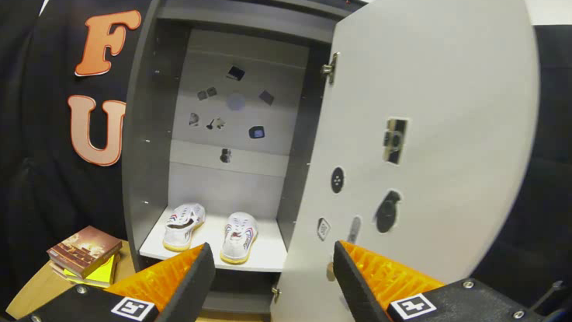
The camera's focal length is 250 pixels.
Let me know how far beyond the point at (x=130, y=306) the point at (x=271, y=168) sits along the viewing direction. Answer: 69.3 centimetres
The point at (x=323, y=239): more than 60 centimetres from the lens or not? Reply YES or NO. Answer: NO
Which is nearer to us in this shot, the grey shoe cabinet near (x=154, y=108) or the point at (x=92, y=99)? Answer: The grey shoe cabinet near (x=154, y=108)
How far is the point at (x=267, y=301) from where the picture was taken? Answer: 62.9 centimetres
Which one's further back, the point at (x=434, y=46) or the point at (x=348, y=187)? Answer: The point at (x=348, y=187)
